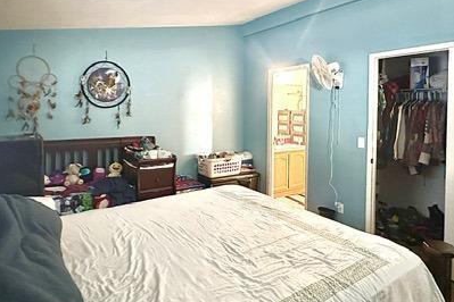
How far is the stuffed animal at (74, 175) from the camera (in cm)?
361.1
